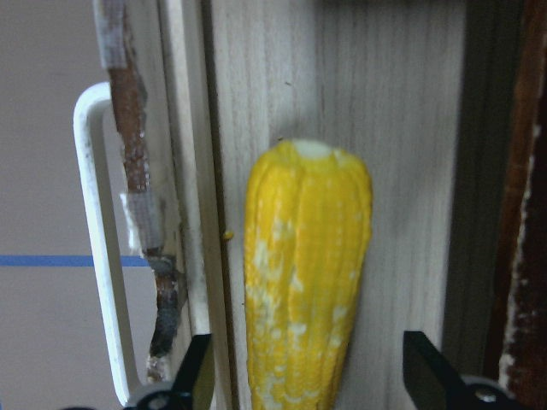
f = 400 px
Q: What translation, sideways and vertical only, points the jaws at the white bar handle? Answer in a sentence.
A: Correction is 9.0 cm left and 9.9 cm up.
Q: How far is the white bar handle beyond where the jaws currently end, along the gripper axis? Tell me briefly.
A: Still 1.7 cm.
